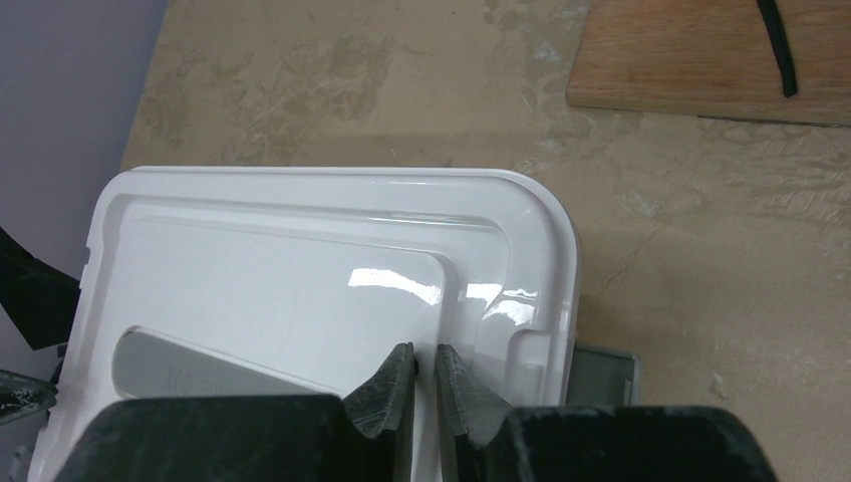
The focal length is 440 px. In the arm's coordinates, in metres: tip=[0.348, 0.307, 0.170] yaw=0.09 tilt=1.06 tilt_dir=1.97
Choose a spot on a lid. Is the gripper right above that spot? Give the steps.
Lid: pixel (267, 271)
Going straight down, the gripper lands at: (542, 353)
Gap right in the picture ≈ -0.079 m
Gap up in the picture ≈ 0.034 m
Picture right, in the arm's axes = (cos(yaw), sin(yaw)) = (cos(0.09), sin(0.09)) = (0.996, 0.090)
Picture up, in the arm's axes = (-sin(yaw), cos(yaw)) = (-0.090, 0.996)
Move = gap right × picture right + gap up × picture up = -0.079 × (0.996, 0.090) + 0.034 × (-0.090, 0.996) = (-0.082, 0.027) m
Goal = tip + move = (0.348, 0.307) + (-0.082, 0.027) = (0.266, 0.334) m
Distance to move = √((-0.082)² + 0.027²) = 0.086 m
Lined up (within 0.02 m)? 0.086 ≥ 0.02, so no
